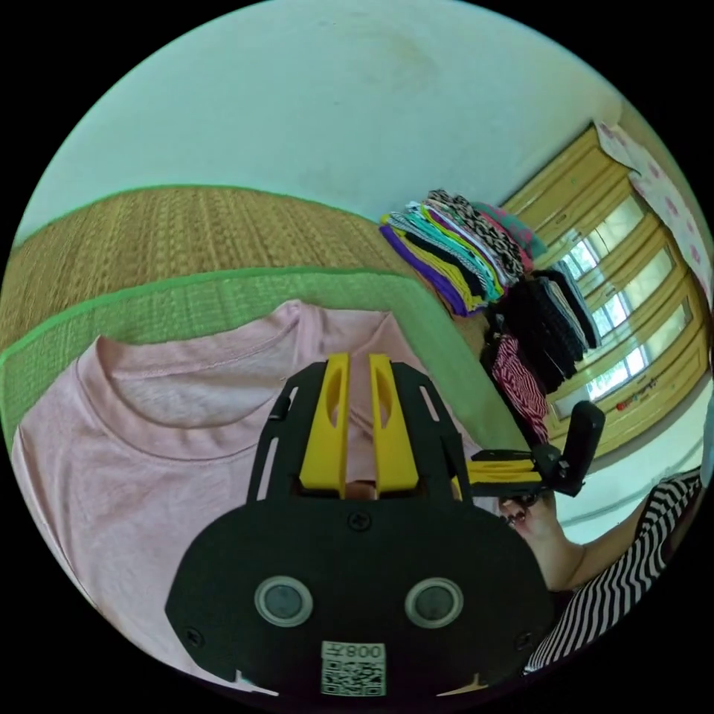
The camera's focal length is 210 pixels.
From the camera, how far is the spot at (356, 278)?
About 39cm.
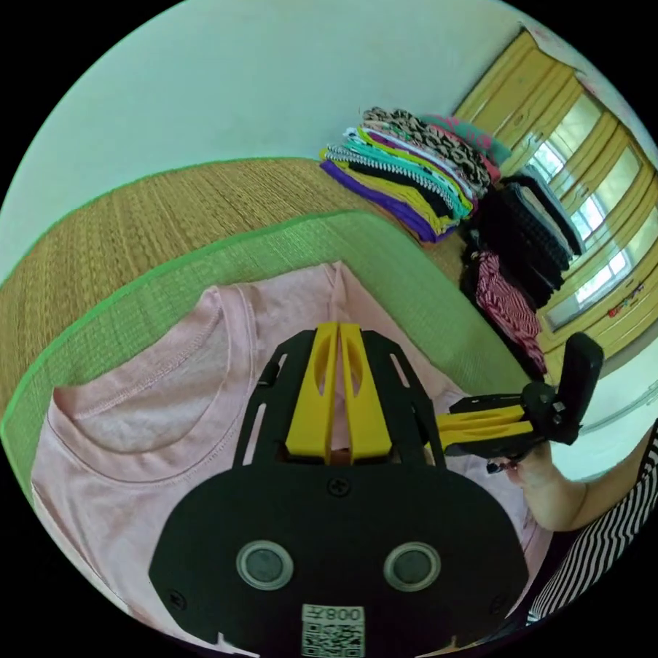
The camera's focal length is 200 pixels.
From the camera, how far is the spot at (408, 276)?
About 39cm.
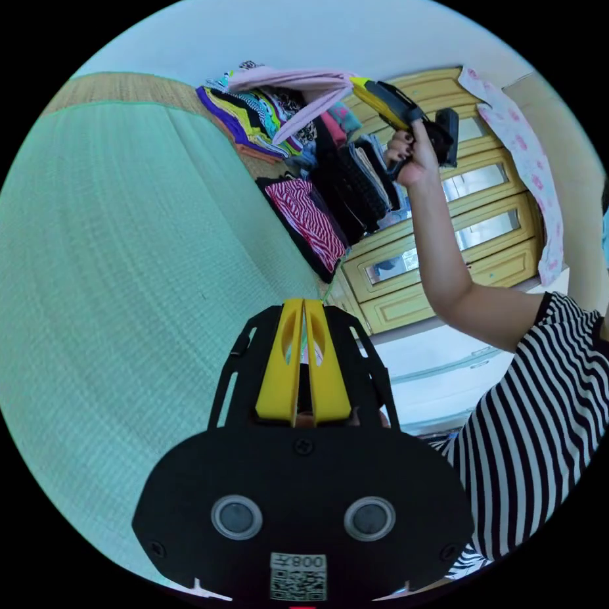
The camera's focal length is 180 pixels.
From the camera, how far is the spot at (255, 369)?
About 8cm.
